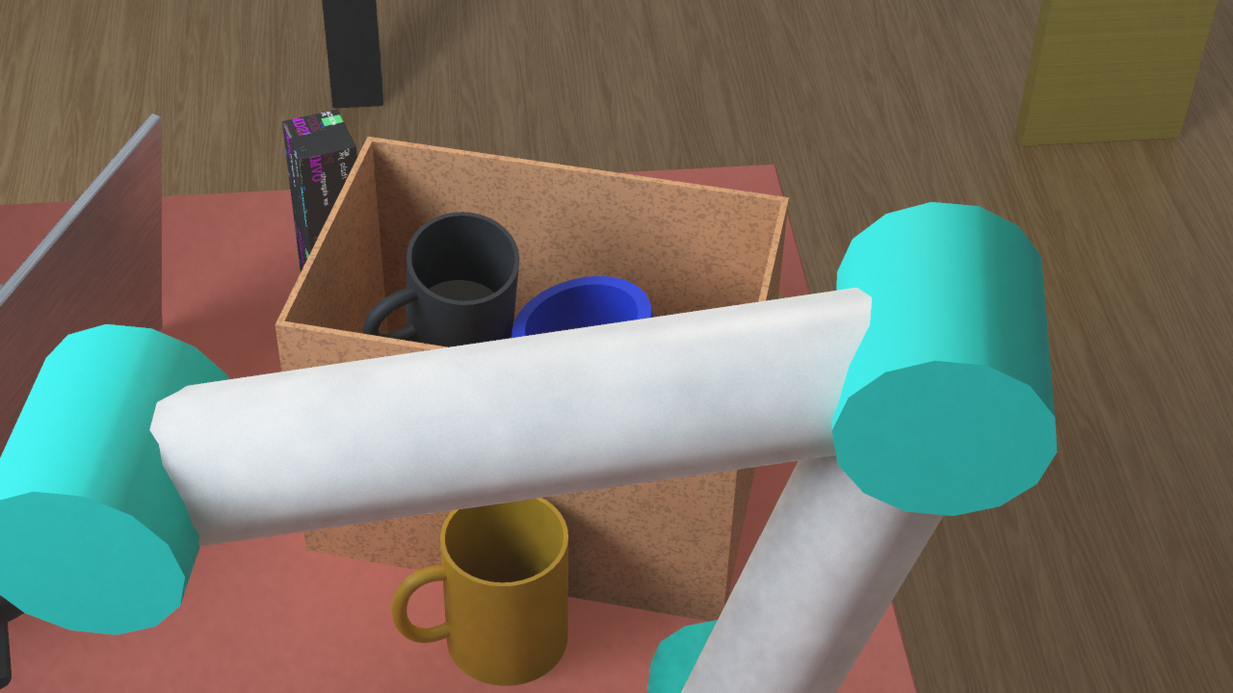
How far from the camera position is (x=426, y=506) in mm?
819

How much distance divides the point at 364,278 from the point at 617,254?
0.184 metres

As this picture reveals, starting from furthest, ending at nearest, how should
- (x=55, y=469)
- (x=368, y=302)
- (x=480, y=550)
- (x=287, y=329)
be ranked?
1. (x=368, y=302)
2. (x=480, y=550)
3. (x=287, y=329)
4. (x=55, y=469)

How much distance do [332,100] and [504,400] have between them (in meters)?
2.214

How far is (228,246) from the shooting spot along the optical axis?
1615 mm

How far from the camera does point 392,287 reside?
1.460 m

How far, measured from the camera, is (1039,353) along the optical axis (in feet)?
2.597

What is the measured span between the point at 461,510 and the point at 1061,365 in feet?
4.863

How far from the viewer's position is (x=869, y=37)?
3127 mm

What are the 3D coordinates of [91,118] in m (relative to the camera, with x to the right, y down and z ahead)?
(-0.793, -0.344, 2.928)

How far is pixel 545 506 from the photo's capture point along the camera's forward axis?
50.31 inches

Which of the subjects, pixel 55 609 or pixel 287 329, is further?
pixel 287 329

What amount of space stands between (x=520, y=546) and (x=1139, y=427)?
1395 mm

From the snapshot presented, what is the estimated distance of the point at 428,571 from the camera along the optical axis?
1.250 metres

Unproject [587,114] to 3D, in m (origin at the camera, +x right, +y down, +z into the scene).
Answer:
(-0.045, -0.355, 2.962)

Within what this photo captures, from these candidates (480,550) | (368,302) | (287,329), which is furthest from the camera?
(368,302)

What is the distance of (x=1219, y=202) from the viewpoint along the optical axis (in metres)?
2.839

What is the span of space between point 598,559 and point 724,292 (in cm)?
21.8

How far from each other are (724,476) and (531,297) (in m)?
0.267

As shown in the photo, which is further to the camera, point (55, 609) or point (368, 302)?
point (368, 302)

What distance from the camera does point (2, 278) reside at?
1581 millimetres

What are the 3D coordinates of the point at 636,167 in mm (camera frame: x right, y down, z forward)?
(29, -264, 2869)
